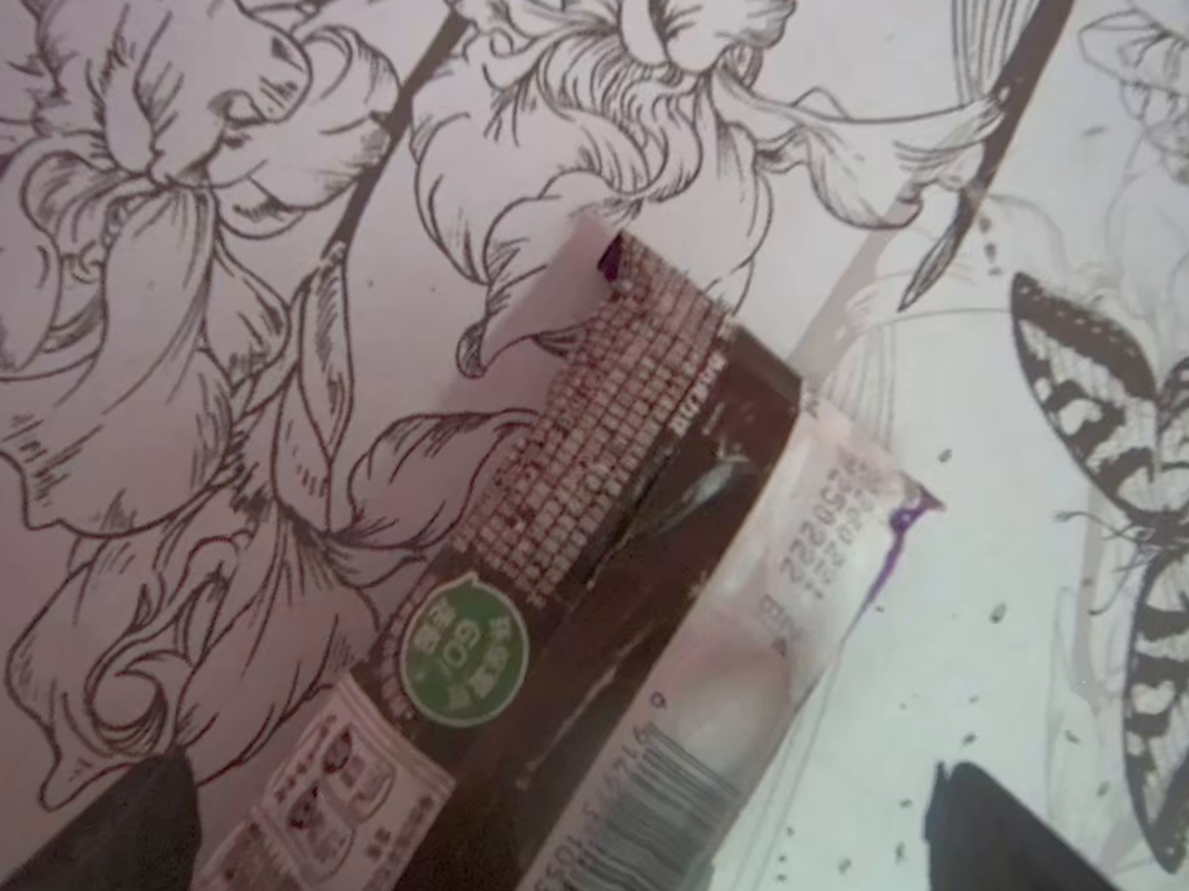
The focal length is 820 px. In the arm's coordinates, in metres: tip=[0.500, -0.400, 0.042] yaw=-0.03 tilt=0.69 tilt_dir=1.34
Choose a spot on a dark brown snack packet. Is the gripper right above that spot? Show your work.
Dark brown snack packet: at (461, 863)
Where the gripper would land: (539, 797)
Offset right in the image ≈ -0.010 m
Offset up in the image ≈ -0.006 m
Image right, in the arm's axes = (cos(yaw), sin(yaw)) = (cos(-0.03), sin(-0.03)) = (1.000, -0.030)
Image up, in the arm's axes = (-sin(yaw), cos(yaw)) = (0.030, 1.000)
Move = offset right × image right + offset up × image up = -0.010 × (1.000, -0.030) + (-0.006) × (0.030, 1.000) = (-0.010, -0.006) m
New position = tip + move = (0.500, -0.400) + (-0.010, -0.006) = (0.490, -0.406) m
Distance to move = √((-0.010)² + (-0.006)²) = 0.012 m
Lined up (within 0.02 m)? 0.012 < 0.02, so yes
